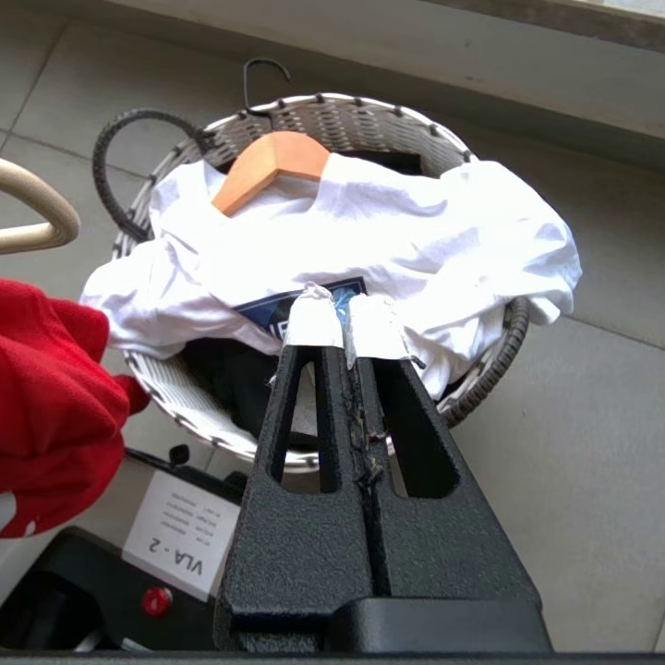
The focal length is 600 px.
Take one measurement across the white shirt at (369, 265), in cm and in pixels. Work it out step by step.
Actual size ~ 37.9 cm
Edges: (155, 234), (572, 296)
Apparent size = sqrt((572 - 155)**2 + (296 - 234)**2) = 422 px
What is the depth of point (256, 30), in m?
0.904
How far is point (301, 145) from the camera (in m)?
0.560
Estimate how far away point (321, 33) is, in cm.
84.2
